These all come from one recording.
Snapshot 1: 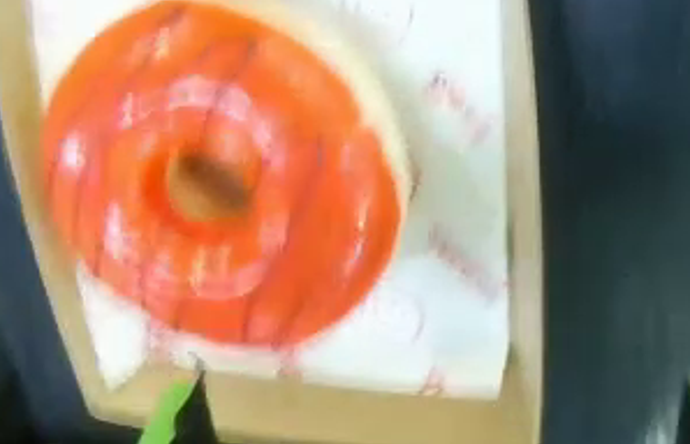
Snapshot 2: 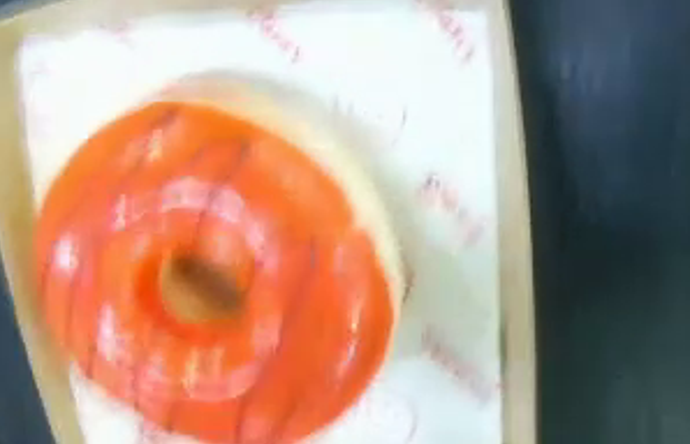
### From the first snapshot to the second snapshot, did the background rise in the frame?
no

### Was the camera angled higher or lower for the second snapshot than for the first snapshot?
higher

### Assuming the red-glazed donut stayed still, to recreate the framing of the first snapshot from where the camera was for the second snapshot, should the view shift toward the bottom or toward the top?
toward the bottom

